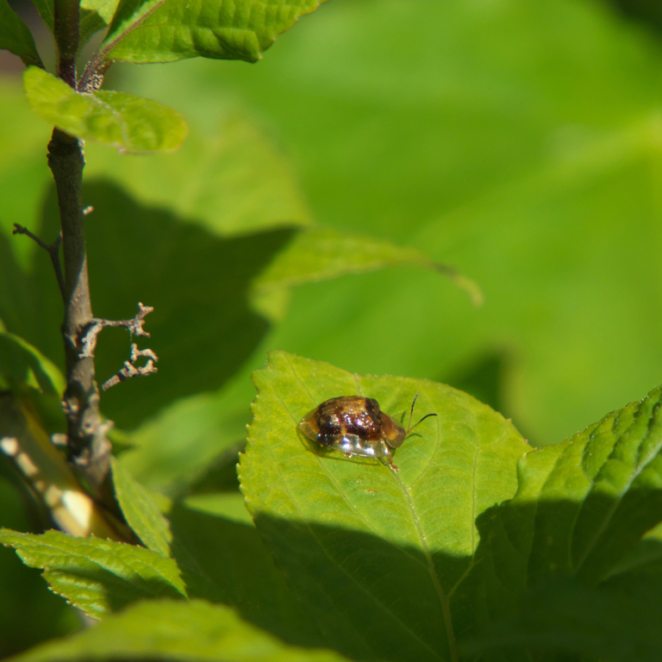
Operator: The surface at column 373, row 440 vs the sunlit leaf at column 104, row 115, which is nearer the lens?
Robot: The sunlit leaf at column 104, row 115.
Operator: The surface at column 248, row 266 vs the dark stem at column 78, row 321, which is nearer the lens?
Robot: The dark stem at column 78, row 321.
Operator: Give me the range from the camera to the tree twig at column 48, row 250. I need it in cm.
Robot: 9.1 cm.
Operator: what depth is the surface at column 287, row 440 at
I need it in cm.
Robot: 9.4 cm.
